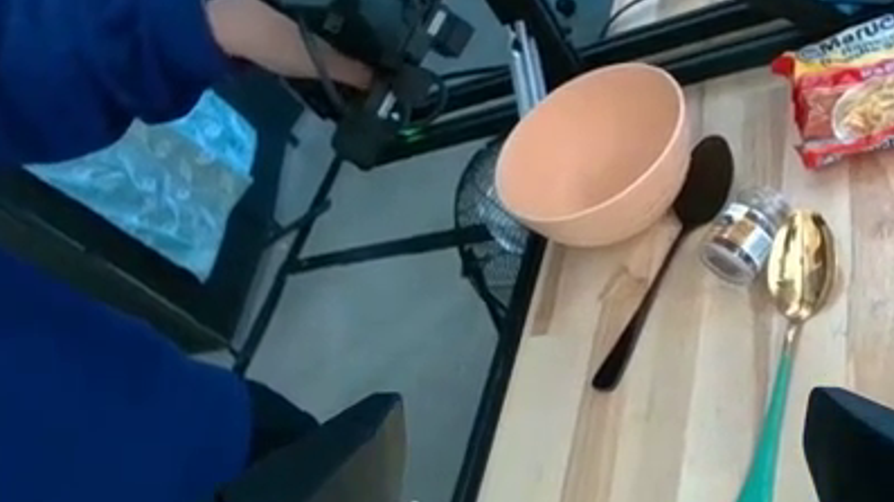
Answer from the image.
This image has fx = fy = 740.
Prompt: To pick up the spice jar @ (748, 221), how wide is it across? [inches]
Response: About 1.4 inches

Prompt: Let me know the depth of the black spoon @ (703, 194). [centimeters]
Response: About 52.4 centimeters

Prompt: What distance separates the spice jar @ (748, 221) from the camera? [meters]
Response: About 0.453 meters

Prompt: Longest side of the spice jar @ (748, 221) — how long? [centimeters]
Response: About 6.4 centimeters

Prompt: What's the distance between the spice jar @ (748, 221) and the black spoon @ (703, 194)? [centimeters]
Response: About 7.7 centimeters

